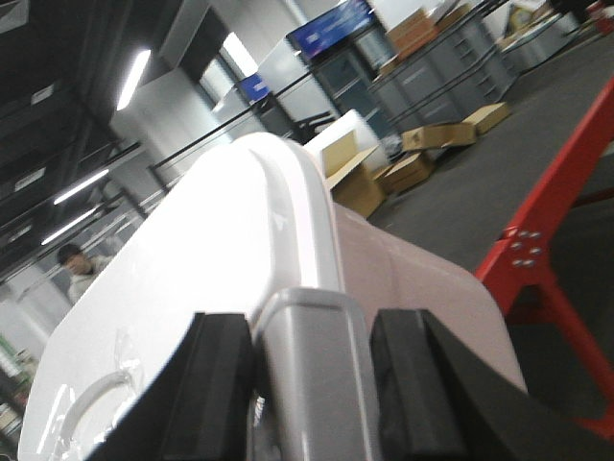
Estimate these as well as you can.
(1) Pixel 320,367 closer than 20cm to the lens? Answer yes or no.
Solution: Yes.
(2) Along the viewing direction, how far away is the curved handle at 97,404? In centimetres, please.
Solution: About 20.4cm.
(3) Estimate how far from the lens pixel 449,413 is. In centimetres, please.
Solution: Pixel 449,413 sits about 8.1cm away.
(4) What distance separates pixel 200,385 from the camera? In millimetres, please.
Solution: The depth is 84mm.
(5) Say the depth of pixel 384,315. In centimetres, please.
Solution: Roughly 10.6cm from the viewpoint.
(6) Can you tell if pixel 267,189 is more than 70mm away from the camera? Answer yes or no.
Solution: Yes.
